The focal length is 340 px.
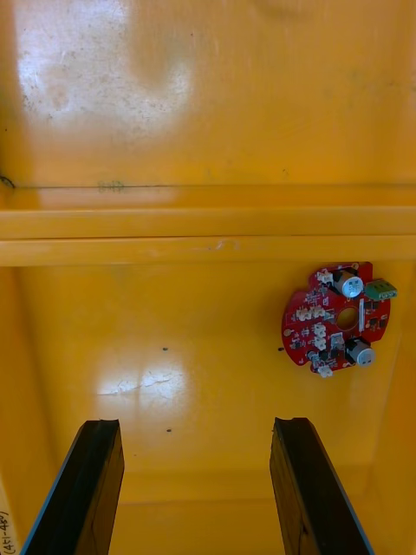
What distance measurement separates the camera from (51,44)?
0.206 m

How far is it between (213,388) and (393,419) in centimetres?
16.0

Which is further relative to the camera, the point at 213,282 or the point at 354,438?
the point at 354,438

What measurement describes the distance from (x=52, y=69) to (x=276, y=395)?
0.968 ft

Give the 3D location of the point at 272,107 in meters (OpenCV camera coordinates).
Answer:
(0.047, -0.105, 0.220)

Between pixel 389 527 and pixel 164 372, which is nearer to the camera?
pixel 164 372

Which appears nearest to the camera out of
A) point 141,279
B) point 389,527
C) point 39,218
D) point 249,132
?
point 39,218

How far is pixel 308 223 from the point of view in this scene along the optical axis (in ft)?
0.587

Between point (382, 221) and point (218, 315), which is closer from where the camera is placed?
point (382, 221)

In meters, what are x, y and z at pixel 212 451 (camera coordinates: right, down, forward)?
(0.012, 0.170, 0.315)

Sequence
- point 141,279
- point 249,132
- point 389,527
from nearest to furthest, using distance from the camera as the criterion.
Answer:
point 249,132 → point 141,279 → point 389,527

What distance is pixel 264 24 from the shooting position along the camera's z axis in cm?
20.5

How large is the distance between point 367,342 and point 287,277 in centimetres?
8.5

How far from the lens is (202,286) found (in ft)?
0.851

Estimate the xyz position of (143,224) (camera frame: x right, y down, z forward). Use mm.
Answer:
(-29, -23, 178)

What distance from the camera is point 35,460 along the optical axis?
0.282 meters

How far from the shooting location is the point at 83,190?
0.233m

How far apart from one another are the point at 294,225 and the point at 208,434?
21.9 cm

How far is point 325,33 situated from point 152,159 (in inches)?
5.21

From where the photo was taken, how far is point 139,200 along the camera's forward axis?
20.3 cm

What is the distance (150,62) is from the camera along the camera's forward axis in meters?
0.210

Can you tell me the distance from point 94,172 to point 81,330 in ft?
0.405

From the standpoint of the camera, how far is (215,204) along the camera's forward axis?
18.7cm
